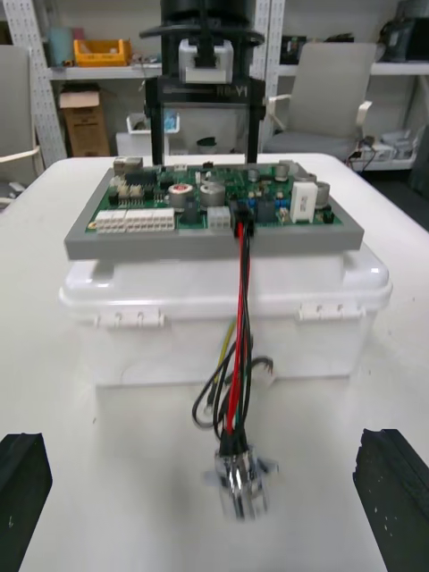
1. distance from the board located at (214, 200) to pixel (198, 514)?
8.2 in.
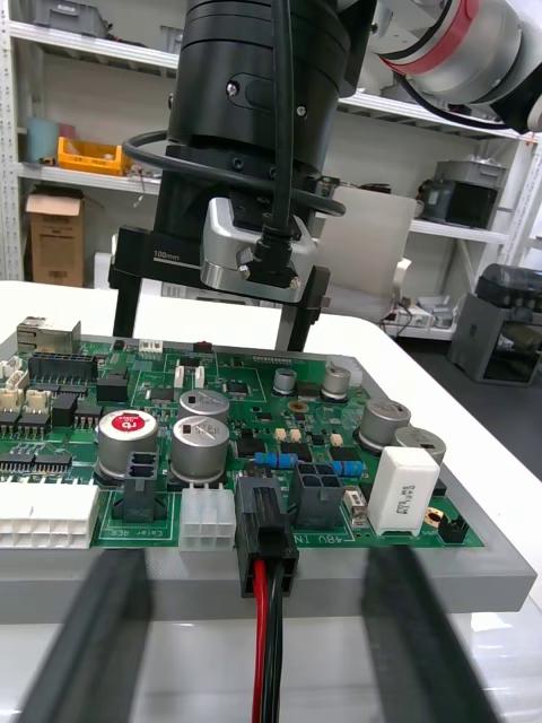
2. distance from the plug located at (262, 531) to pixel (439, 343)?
129.2 in.
